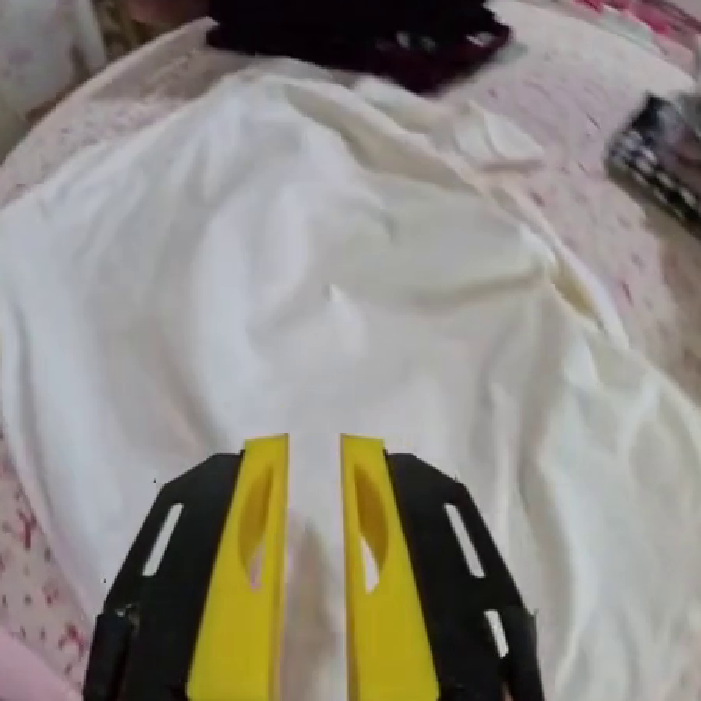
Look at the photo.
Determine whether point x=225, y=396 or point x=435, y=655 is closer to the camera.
Pretty sure it's point x=435, y=655.

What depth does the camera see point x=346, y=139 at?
Roughly 37.2 centimetres from the viewpoint.

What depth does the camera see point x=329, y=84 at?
Looks like 43.0 centimetres.

